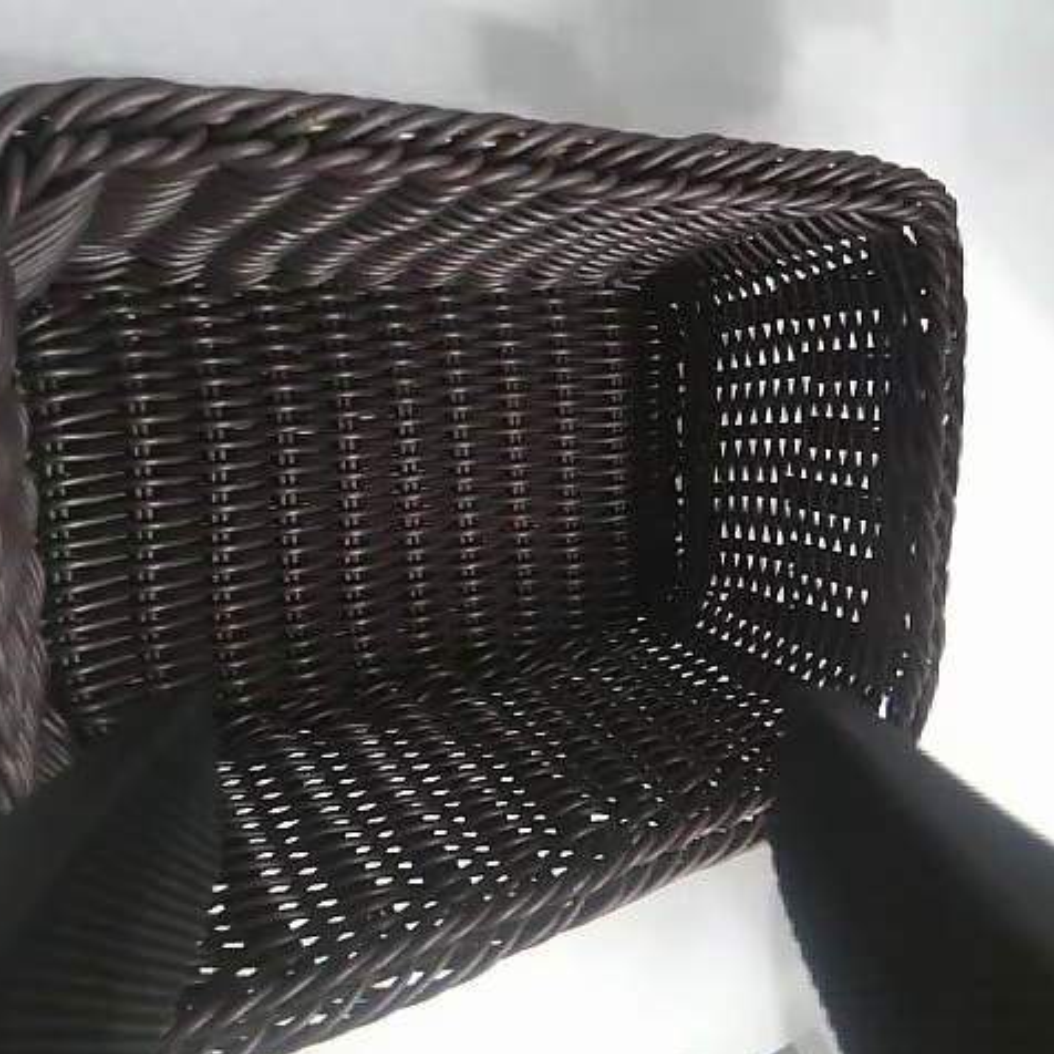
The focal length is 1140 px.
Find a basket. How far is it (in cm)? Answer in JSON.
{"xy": [428, 554], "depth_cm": 34.2}
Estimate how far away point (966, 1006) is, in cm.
8.5
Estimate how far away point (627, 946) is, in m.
0.44
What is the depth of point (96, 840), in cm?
8.4
